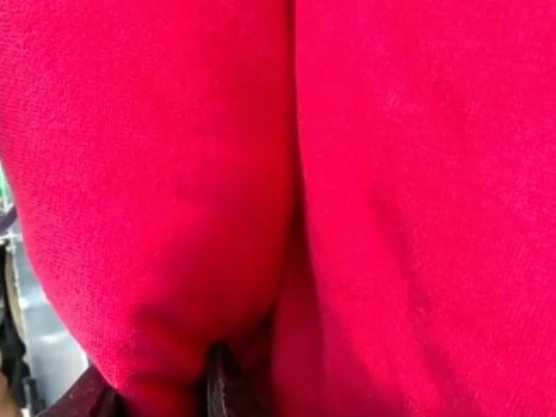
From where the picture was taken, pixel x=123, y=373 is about 4.6 inches away.
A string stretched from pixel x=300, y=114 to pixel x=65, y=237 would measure 1.9 inches.
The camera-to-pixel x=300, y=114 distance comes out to 5.1 inches.
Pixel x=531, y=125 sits 3.4 inches from the camera.
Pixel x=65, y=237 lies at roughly 4.5 inches from the camera.
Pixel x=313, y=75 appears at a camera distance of 4.9 inches.
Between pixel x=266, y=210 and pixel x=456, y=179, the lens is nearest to pixel x=456, y=179.
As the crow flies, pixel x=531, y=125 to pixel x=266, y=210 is 2.1 inches.
